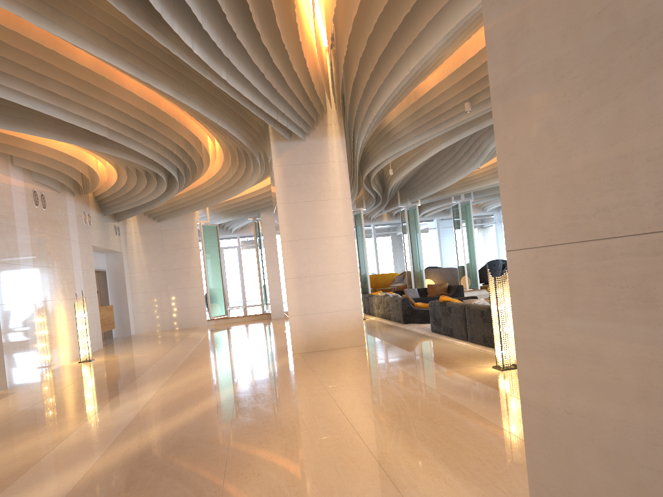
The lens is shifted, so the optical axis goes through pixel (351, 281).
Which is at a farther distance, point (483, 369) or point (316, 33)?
point (316, 33)

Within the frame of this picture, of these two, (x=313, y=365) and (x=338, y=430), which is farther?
(x=313, y=365)

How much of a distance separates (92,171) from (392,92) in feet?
31.7

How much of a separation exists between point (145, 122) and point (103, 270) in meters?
10.00

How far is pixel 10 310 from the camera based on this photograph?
9.15 m

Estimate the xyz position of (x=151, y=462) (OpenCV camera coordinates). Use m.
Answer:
(-1.47, 1.33, 4.23)

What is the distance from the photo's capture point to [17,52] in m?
5.94

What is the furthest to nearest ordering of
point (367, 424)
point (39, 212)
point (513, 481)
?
1. point (39, 212)
2. point (367, 424)
3. point (513, 481)

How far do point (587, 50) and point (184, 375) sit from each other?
8.22 metres

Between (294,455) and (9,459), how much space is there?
2500 millimetres

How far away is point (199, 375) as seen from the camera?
8.28m

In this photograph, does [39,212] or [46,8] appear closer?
[46,8]

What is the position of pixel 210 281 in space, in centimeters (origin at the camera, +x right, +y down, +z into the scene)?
(-469, 1, 1914)

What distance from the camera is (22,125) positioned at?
754 cm

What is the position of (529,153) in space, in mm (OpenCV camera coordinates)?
(347, -251, 1121)

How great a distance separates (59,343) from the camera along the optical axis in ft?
37.1

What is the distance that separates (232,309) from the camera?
2472 centimetres

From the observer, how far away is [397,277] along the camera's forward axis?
77.9ft

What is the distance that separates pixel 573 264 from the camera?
101cm

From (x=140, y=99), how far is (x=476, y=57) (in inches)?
185

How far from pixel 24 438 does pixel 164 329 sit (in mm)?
13561

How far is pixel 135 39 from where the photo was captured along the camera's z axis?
5763 mm

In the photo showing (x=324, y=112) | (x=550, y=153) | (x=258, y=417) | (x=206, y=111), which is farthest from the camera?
(x=324, y=112)
